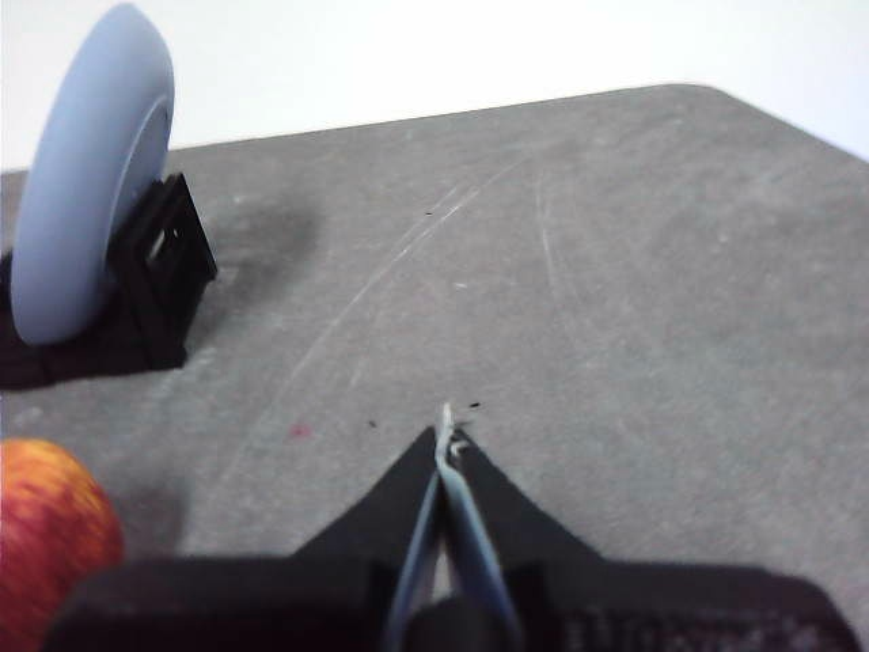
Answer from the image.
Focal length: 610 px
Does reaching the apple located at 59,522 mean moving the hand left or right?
left
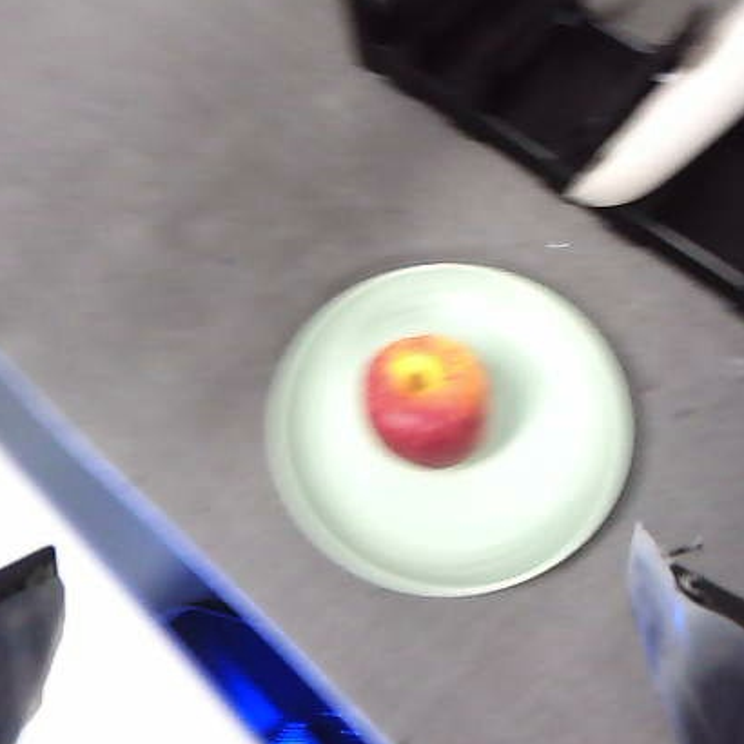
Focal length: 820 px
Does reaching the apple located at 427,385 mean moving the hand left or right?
right
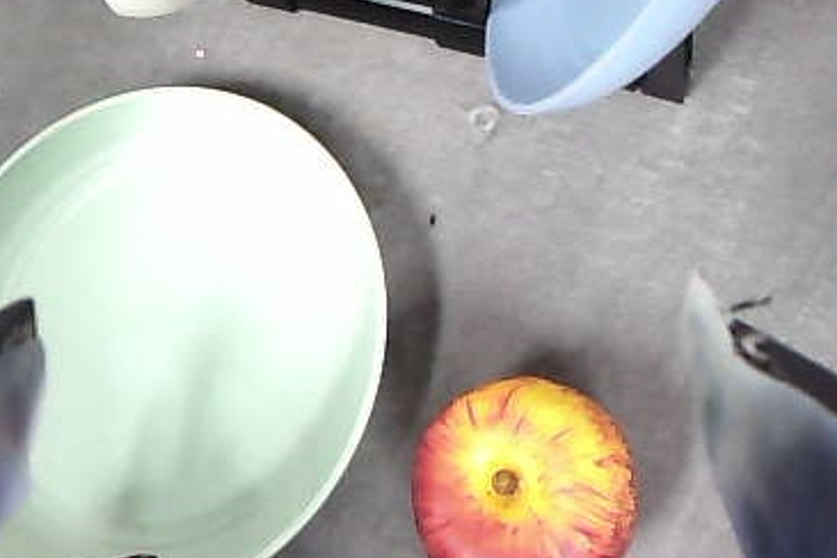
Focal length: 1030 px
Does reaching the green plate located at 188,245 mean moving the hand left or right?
left
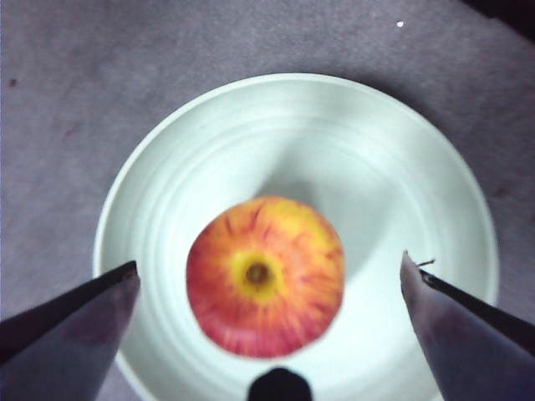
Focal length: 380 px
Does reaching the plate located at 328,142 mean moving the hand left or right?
right
